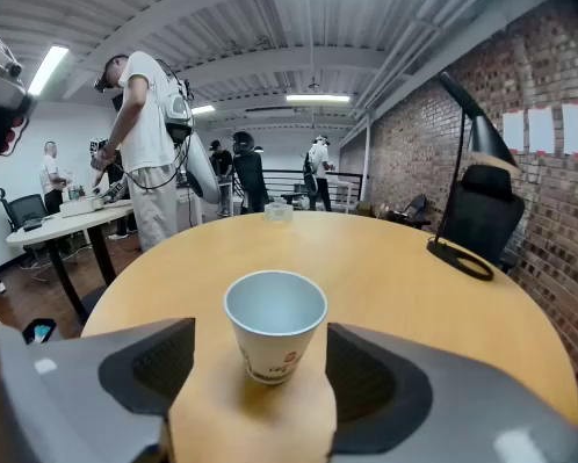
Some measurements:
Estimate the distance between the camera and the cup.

It's about 10.9 centimetres away.

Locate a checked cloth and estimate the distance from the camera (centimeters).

I can't tell, because I don't see any checked cloth.

